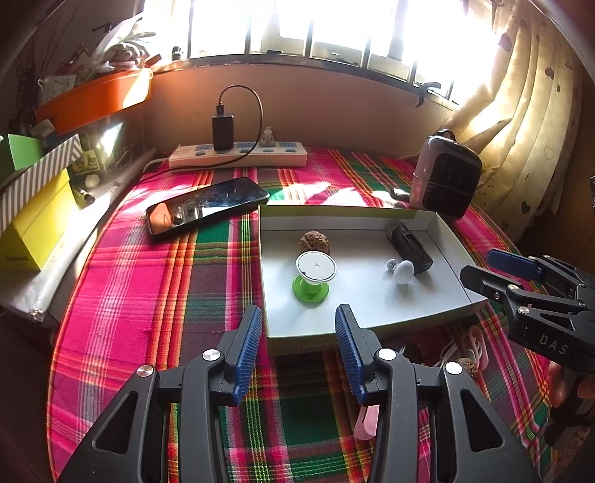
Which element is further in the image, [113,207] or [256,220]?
[113,207]

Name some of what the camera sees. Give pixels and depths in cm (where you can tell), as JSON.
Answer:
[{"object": "shallow white box", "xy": [439, 308]}, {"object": "white knob", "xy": [402, 271], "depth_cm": 21.2}, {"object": "power strip", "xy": [238, 154], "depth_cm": 36.4}, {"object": "walnut", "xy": [315, 242], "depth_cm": 21.4}, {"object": "small heater", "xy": [446, 177], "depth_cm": 27.8}, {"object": "phone", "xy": [206, 208], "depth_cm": 26.2}]

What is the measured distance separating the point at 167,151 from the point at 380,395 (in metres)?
0.625

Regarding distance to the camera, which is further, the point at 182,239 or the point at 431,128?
the point at 431,128

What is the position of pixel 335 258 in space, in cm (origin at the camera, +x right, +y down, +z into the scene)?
(4.0, 0.6, 23.7)

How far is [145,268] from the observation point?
7.88 inches

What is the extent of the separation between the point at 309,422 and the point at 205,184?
34.2cm

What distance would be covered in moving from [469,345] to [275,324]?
0.610ft

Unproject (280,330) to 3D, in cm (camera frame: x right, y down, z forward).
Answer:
(-1.3, 6.2, 17.4)

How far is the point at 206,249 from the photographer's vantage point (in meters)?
0.229

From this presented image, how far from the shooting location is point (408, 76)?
410mm

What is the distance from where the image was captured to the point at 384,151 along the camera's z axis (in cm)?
54.0

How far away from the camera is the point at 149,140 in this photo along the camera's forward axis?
43.4 cm

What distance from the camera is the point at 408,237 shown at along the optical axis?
24.8cm

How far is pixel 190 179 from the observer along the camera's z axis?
0.337 m

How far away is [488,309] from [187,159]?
1.673 feet

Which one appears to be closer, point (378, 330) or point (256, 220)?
point (378, 330)

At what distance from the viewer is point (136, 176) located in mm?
367
